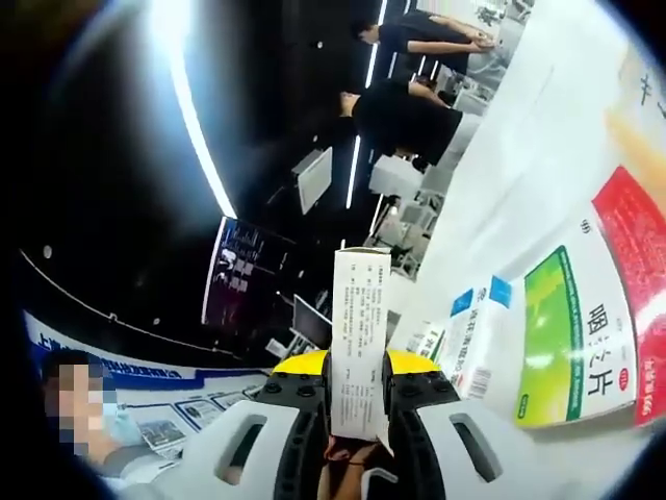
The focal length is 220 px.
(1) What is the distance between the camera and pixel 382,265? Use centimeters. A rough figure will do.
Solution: 11
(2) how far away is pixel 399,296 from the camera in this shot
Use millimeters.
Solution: 2211
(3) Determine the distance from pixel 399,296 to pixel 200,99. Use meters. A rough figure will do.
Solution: 2.88
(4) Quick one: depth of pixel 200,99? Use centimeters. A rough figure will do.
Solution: 133
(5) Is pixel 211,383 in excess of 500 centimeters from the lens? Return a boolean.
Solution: False
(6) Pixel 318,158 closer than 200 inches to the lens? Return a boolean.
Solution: True
